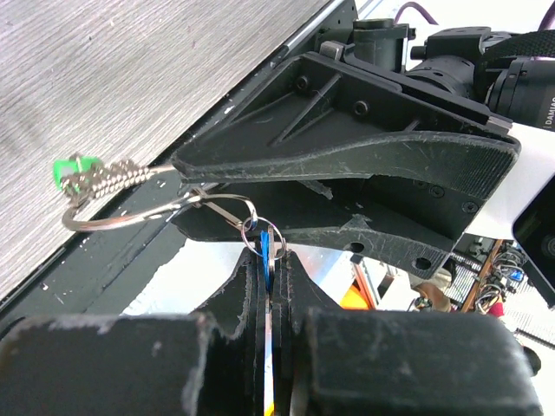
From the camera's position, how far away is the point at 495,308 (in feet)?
8.466

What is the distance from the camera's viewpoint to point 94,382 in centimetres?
3.0

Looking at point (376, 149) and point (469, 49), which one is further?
point (469, 49)

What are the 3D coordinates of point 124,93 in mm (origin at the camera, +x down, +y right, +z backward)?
(-117, -155, -340)

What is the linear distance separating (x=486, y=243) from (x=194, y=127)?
3522 mm

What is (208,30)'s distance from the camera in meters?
0.384

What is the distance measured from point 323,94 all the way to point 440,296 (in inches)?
135.47

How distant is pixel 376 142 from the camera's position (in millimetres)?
119

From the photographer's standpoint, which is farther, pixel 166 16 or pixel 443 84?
pixel 166 16

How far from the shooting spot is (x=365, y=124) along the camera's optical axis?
144mm

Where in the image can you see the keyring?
[130, 220]

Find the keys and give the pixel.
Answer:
(97, 179)

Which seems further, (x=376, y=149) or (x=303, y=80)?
(x=303, y=80)

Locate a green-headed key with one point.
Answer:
(63, 172)

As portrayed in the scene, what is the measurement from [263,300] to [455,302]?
12.457 ft

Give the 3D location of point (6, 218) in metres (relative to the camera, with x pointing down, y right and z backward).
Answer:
(0.008, -0.243, -0.301)

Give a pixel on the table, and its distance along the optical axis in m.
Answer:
[113,61], 0.323 m

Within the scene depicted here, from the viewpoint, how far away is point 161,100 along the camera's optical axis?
370mm

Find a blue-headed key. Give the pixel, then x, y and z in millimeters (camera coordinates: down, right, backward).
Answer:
[264, 260], at (17, -5, -117)

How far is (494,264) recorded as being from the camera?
267.3 centimetres

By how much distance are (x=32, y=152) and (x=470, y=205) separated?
0.342 meters

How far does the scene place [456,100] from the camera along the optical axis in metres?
0.140
